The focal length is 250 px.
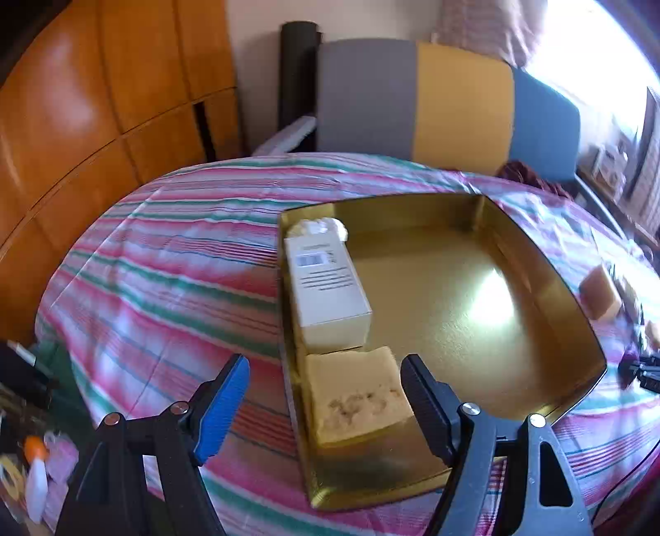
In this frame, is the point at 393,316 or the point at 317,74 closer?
the point at 393,316

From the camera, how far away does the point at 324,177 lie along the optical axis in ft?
1.364

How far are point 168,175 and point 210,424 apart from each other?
0.700 metres

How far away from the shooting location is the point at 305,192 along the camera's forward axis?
39.0 cm

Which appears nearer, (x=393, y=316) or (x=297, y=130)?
(x=393, y=316)

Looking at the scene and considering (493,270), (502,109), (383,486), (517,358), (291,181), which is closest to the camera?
(383,486)

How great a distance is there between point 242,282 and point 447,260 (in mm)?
239

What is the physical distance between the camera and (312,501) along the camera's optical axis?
0.097 meters

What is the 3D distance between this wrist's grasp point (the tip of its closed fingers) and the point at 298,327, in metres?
0.050

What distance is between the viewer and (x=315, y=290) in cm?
18.9

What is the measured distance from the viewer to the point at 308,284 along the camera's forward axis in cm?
19.3

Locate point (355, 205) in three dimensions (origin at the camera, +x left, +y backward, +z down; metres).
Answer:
(-0.035, -0.278, -0.093)

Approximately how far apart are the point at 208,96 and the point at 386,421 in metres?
1.275

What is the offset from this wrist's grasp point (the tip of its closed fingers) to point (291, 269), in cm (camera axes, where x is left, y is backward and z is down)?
(2.6, -7.4, -5.0)

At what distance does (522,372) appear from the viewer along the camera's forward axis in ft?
0.584

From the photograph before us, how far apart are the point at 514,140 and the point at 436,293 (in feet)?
2.934

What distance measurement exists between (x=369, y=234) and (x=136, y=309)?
0.313 m

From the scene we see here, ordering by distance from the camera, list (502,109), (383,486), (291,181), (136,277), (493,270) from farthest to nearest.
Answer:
(502,109)
(291,181)
(136,277)
(493,270)
(383,486)

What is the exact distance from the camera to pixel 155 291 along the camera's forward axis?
27.8 centimetres

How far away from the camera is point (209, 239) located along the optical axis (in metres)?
0.333

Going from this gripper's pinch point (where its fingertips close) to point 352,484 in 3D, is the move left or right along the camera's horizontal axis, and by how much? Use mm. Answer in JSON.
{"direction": "right", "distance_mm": 21}

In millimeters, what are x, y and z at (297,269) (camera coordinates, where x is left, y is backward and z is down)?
(22, -204, -15)

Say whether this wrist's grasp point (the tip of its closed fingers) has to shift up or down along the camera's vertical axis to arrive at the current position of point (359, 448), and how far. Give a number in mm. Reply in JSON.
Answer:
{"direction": "down", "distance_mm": 84}

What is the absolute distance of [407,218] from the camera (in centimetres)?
30.0

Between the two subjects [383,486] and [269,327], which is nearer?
[383,486]

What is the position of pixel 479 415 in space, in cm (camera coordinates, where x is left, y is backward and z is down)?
(-5.2, -6.5, 4.2)

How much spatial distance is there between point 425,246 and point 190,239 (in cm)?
32.9
